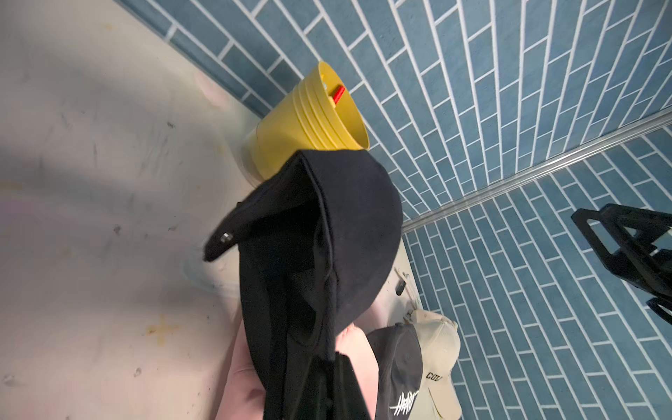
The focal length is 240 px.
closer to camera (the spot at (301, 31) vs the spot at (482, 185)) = spot at (301, 31)
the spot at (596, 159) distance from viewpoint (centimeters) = 71.0
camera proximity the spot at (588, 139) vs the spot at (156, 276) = spot at (156, 276)
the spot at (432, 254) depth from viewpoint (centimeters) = 91.9
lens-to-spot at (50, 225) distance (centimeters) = 16.6
